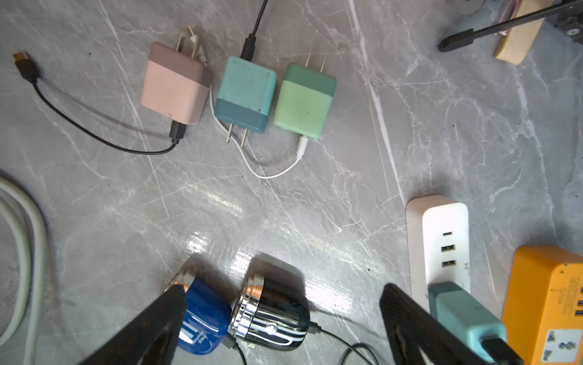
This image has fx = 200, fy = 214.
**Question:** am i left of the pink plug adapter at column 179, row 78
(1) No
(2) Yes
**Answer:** 1

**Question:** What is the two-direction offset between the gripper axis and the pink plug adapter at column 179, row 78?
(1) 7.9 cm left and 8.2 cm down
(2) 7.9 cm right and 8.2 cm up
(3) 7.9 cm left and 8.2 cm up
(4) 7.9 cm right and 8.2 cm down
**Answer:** 3

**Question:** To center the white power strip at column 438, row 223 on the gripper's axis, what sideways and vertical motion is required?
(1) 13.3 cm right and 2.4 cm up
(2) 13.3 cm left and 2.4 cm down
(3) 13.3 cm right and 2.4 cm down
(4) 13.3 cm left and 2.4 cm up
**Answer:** 3

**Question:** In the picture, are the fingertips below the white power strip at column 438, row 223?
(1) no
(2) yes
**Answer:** 2

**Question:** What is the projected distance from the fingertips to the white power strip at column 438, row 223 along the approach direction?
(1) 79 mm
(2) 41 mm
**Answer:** 1

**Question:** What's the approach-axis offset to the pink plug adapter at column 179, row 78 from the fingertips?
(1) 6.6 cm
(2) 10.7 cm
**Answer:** 2

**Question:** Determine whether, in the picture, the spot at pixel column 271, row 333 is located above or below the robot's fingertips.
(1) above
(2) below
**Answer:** 2

